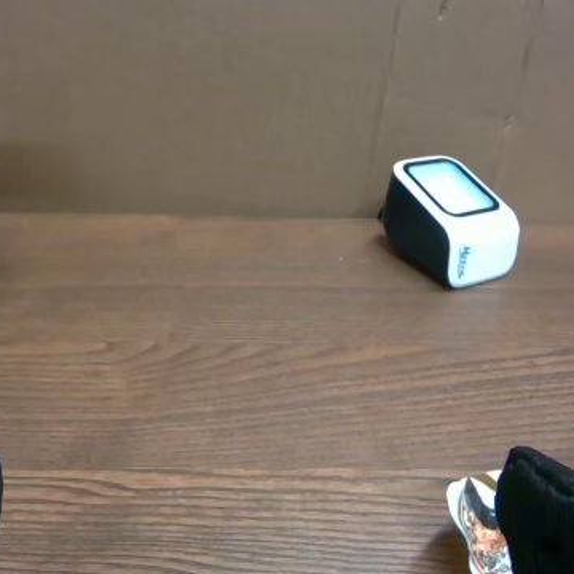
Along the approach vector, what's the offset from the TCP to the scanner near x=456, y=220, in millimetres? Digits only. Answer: 373
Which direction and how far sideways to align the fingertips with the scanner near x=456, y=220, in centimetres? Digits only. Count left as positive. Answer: -19.4
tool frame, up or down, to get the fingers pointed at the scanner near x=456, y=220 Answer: down
